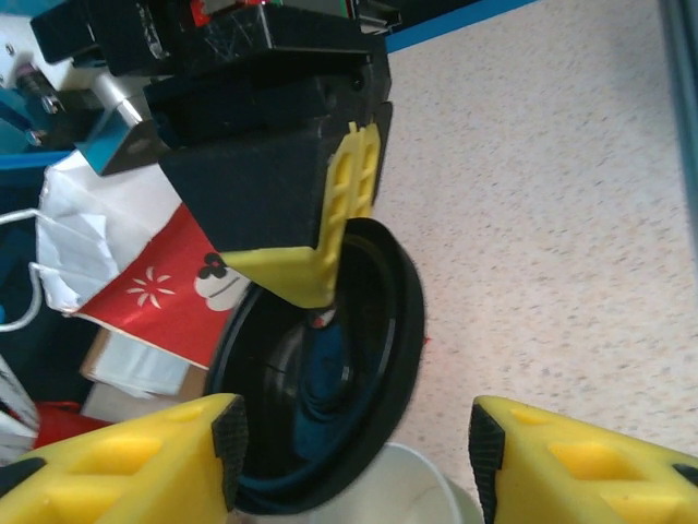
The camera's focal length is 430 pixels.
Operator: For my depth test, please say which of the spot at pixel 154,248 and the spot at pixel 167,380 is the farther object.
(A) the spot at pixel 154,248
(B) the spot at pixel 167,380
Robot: (B)
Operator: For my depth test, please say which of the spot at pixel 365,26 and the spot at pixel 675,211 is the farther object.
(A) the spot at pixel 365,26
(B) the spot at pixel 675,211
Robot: (B)
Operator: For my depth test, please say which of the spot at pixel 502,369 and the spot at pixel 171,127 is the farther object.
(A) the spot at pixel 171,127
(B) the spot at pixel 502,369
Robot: (B)
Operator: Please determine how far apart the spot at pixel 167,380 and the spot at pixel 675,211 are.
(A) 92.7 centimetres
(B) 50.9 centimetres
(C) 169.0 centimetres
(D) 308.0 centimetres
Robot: (B)
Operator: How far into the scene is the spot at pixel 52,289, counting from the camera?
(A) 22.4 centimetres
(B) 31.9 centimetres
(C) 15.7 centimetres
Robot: (A)
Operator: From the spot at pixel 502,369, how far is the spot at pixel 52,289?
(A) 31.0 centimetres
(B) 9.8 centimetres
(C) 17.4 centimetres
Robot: (A)
